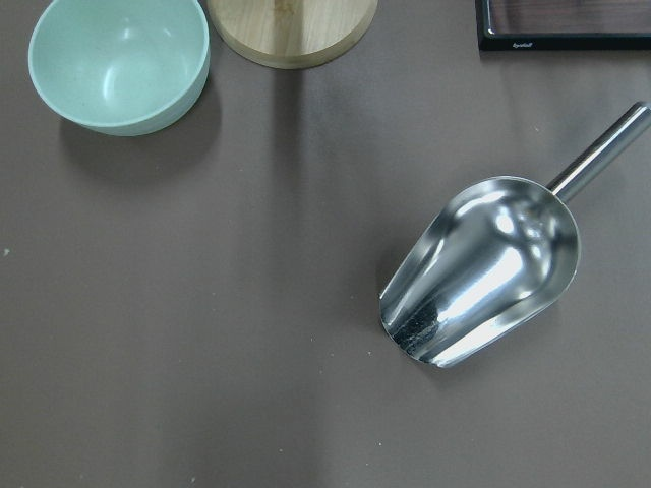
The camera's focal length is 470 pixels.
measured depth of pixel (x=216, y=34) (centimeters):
41.3
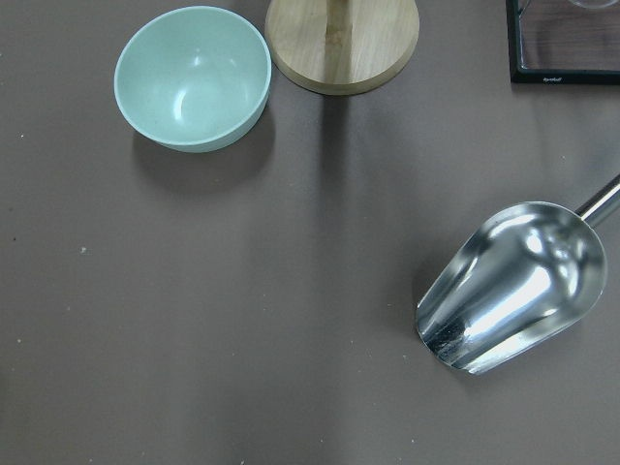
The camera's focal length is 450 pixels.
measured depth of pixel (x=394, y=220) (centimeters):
39.3
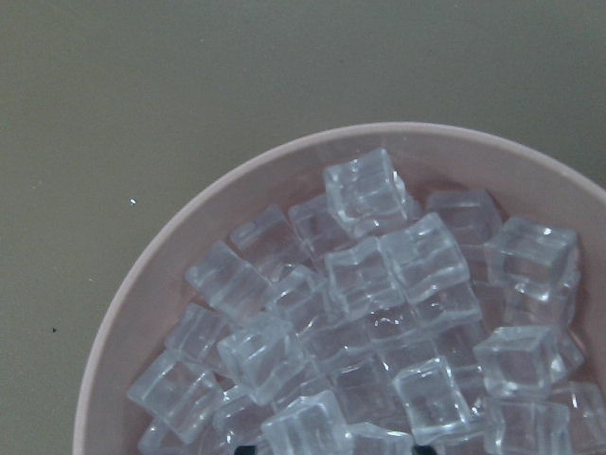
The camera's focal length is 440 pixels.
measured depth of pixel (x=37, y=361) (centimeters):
23.8
